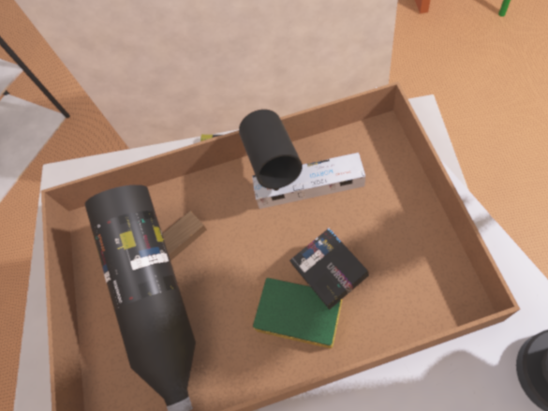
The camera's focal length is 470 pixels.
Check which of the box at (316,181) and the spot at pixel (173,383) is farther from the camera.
the box at (316,181)
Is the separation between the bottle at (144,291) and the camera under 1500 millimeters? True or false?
true
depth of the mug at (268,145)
approximately 662 millimeters
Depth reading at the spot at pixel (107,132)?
approximately 1774 millimeters
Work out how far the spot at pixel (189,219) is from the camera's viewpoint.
approximately 768 millimeters
